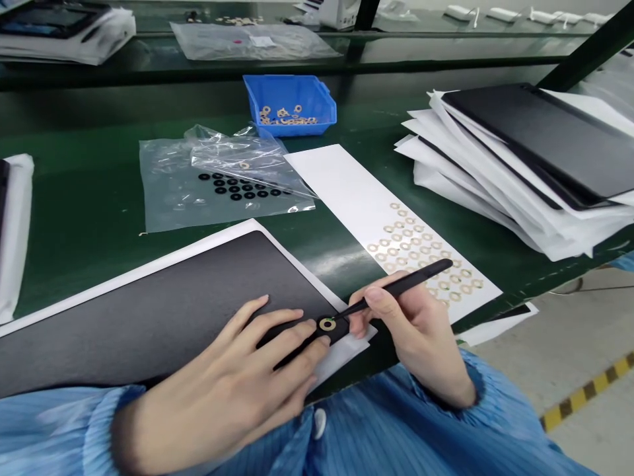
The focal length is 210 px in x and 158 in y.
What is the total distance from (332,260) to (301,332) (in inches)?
4.11

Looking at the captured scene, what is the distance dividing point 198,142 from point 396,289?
13.35 inches

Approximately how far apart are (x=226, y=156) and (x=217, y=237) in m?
0.17

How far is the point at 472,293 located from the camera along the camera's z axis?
0.24 metres

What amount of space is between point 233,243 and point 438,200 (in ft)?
0.93

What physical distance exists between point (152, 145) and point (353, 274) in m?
0.36

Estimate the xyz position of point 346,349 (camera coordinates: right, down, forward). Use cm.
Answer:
(2.4, 12.4, 17.6)

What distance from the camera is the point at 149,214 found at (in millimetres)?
217

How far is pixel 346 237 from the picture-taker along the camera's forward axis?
246mm

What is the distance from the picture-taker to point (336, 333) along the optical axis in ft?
0.58

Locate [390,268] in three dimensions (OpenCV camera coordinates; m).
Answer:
(0.080, 0.044, 0.236)

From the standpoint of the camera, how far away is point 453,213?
303 mm

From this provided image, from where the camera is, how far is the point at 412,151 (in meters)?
0.30

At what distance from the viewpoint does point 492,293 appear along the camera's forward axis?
24.2 centimetres

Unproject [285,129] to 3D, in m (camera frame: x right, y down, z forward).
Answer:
(-0.051, -0.232, 0.325)

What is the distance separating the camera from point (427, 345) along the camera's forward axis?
0.14m

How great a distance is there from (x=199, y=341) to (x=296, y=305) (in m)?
0.09

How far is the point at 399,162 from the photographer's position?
1.084ft
